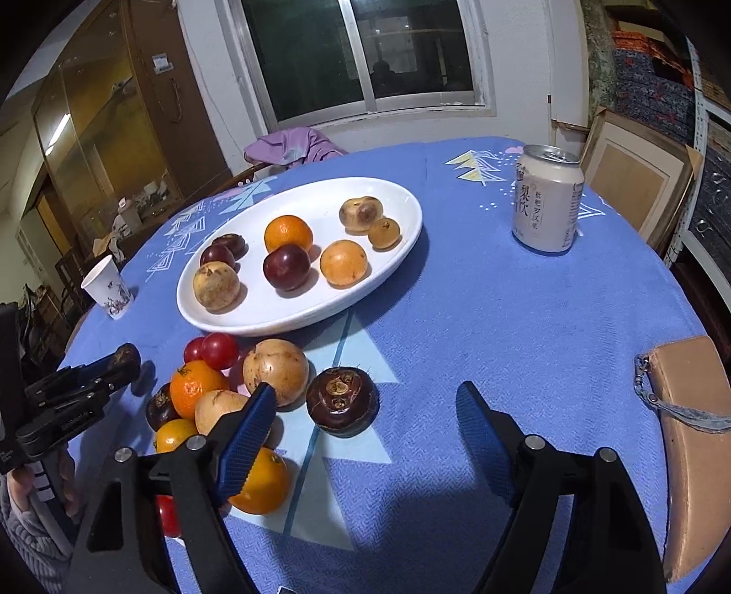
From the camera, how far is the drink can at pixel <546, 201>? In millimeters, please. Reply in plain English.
About 182 mm from the camera.
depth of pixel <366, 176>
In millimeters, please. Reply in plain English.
Depth: 409 mm.
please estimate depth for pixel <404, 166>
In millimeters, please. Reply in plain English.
Around 410 mm.
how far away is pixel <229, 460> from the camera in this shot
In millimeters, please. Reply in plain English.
Estimated at 67 mm.
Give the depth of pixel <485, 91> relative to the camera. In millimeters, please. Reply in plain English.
Roughly 934 mm from the viewpoint.
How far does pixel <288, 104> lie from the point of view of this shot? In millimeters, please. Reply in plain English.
Close to 1142 mm.
